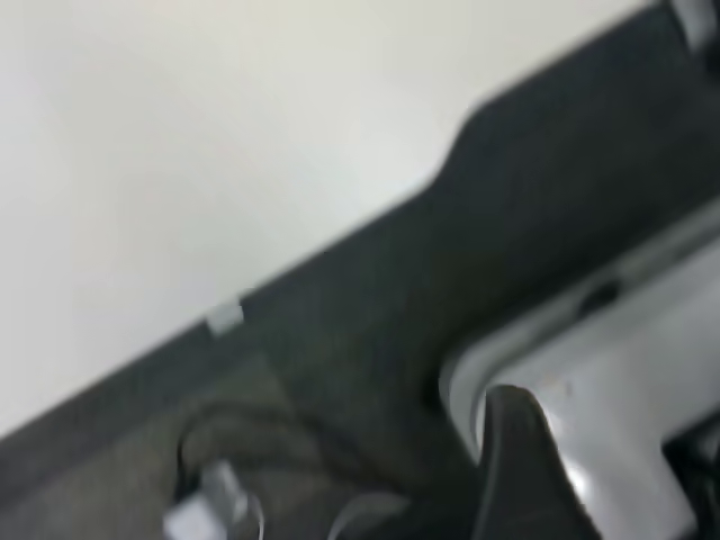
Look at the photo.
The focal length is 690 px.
i need the depth for the spot at pixel (108, 57)
[A] 203 mm
[B] 420 mm
[C] 867 mm
[D] 99 mm
-> B
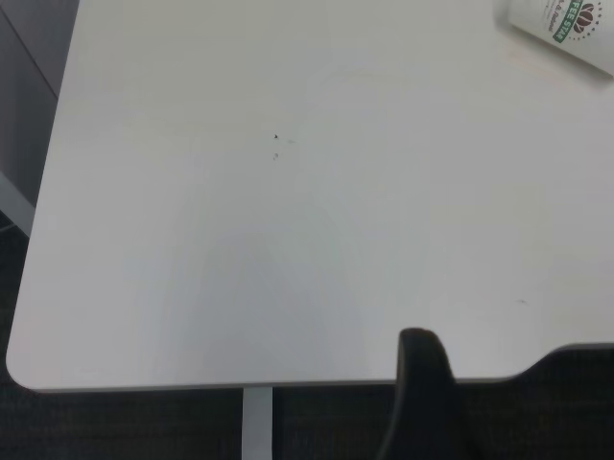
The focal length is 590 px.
i need the depth for the spot at pixel (193, 359)
[A] 153 mm
[B] 271 mm
[C] 480 mm
-> C
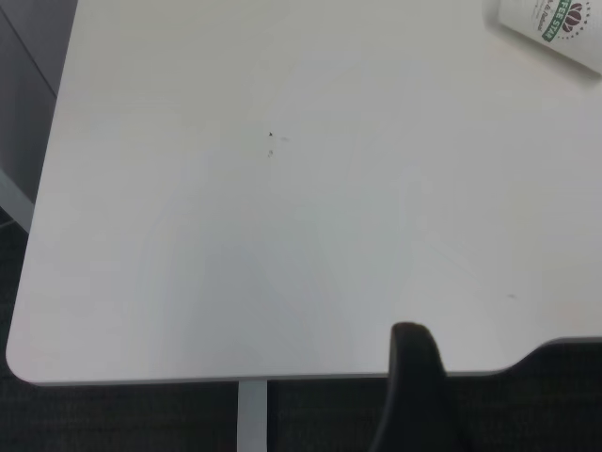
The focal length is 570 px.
i need the depth for the spot at pixel (514, 178)
[A] 545 mm
[B] 356 mm
[C] 834 mm
[D] 1277 mm
-> A
